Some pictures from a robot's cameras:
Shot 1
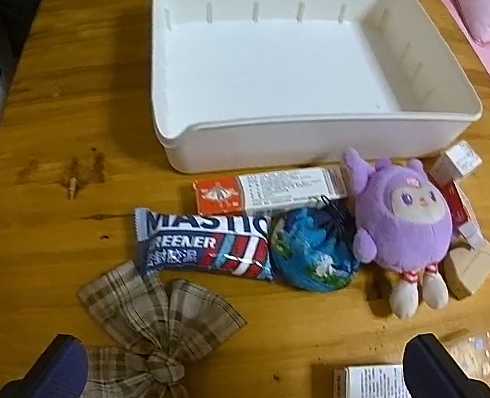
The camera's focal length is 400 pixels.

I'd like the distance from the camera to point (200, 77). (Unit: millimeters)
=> 364 millimeters
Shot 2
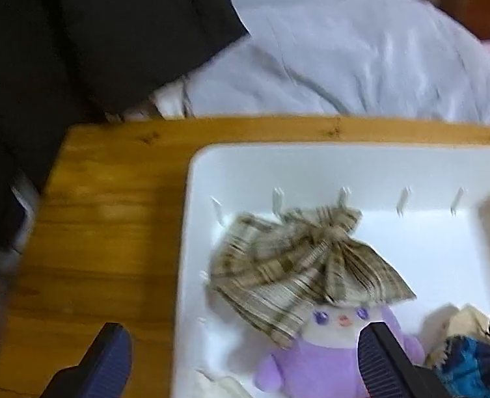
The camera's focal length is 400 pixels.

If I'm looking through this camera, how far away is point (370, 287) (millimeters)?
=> 243 millimeters
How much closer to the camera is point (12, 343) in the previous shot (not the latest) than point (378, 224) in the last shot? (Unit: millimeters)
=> 91 millimeters
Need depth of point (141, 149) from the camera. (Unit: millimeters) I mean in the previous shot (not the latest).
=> 333 millimeters
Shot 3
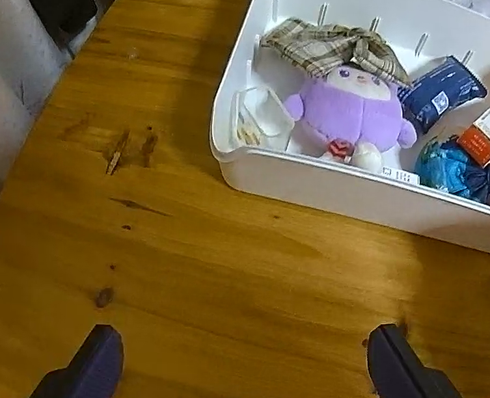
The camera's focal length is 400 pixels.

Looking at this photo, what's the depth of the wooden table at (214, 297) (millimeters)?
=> 297 millimeters
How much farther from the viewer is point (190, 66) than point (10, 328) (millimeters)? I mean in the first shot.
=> 118 millimeters
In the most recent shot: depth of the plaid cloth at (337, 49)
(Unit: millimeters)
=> 320 millimeters
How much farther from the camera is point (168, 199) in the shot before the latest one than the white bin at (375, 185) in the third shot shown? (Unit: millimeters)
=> 104 millimeters
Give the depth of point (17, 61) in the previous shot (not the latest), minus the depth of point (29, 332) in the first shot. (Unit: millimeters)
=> 81 millimeters
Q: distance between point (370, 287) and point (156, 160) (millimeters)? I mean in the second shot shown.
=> 245 millimeters
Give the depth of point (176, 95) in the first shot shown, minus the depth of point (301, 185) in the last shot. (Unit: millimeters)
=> 61 millimeters
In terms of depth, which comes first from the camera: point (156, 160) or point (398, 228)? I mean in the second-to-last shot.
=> Point (398, 228)
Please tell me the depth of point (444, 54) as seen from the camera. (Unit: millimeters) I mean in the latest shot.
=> 398 millimeters
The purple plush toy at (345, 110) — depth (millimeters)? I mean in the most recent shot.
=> 301 millimeters
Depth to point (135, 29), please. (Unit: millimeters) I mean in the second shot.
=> 339 millimeters
